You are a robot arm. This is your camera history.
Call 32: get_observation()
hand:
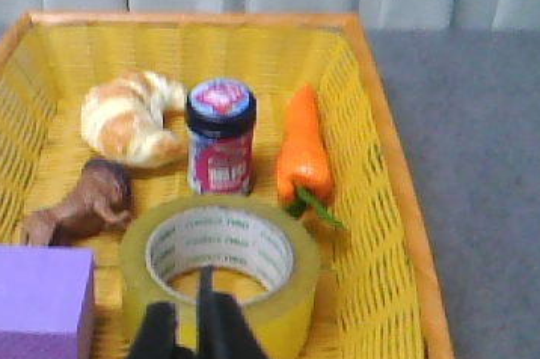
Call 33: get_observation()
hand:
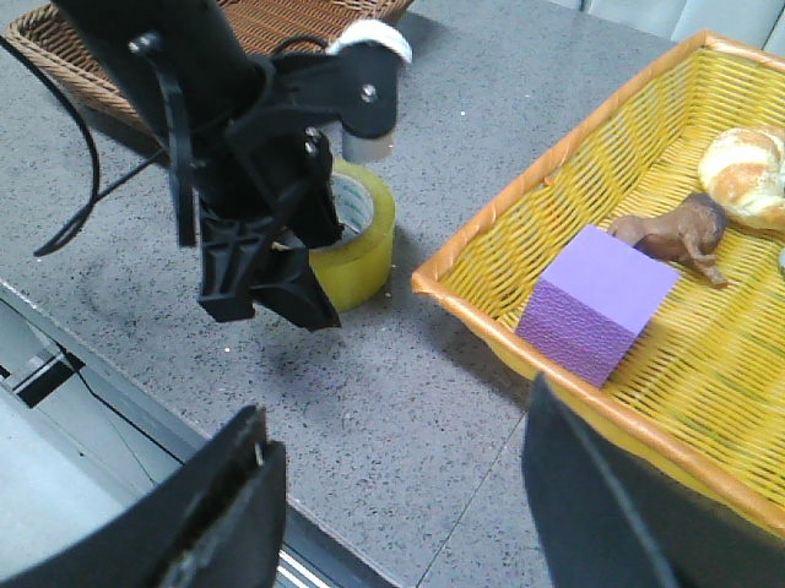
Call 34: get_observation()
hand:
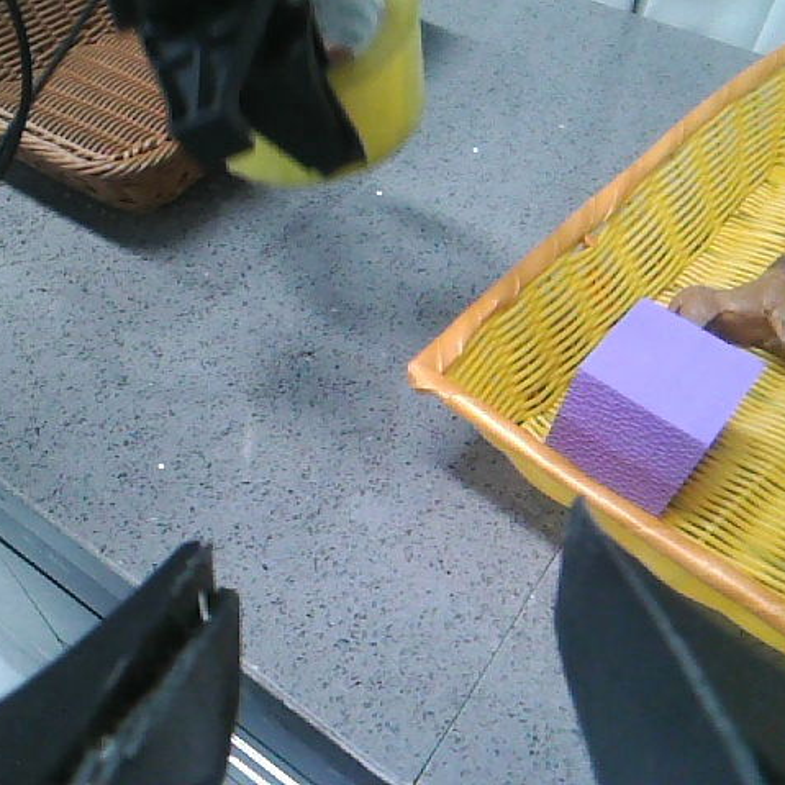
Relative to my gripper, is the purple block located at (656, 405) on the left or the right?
right
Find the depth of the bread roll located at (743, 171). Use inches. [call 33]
17.3 inches
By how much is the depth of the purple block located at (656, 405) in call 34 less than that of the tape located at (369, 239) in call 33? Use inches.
2.5 inches
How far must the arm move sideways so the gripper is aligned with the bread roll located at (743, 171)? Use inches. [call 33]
right: 9.8 inches
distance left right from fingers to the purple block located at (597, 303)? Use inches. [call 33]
right: 4.2 inches
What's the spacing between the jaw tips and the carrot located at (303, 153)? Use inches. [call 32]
15.8 inches
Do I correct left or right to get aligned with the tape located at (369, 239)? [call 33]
left
